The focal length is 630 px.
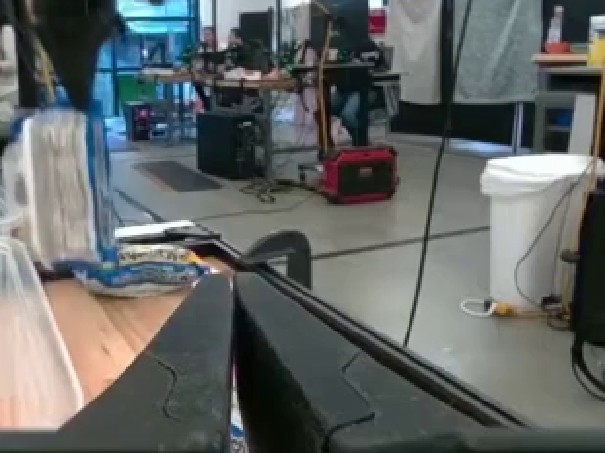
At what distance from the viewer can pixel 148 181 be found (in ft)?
17.278

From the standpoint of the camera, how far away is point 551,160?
2.876 m

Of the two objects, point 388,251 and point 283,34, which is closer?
point 388,251

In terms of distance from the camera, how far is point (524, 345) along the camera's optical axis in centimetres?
259.1

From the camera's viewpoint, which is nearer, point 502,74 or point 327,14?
point 327,14

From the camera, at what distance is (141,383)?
0.213ft

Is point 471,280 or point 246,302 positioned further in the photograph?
point 471,280

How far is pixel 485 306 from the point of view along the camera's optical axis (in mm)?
2960

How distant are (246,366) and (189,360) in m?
0.020

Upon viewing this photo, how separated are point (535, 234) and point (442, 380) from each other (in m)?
2.365

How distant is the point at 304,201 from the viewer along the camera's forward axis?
4738mm

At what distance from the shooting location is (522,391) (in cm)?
225.4

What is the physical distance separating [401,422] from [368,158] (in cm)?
475.0

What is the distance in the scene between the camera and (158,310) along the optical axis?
0.658 meters

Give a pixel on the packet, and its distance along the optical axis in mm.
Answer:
(59, 187), 452 mm

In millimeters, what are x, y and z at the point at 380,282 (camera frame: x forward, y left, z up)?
(3205, -357, -270)

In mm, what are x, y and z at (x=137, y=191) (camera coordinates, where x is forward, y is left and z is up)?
(4902, 1325, 276)

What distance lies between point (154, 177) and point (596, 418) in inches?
157.87
